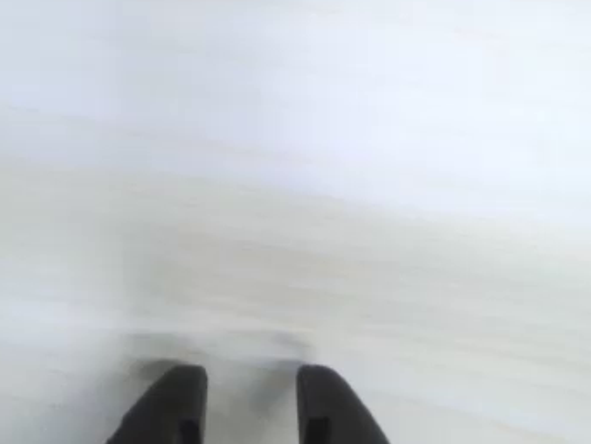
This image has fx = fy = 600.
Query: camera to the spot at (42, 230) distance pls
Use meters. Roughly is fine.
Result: I'd say 0.12 meters.
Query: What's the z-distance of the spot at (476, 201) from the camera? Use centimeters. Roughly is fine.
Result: It's about 14 centimeters away.
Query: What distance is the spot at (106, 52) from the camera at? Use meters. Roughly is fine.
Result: 0.12 meters, roughly.
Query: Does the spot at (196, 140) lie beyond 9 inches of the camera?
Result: No.
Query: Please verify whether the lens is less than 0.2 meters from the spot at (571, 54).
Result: Yes.
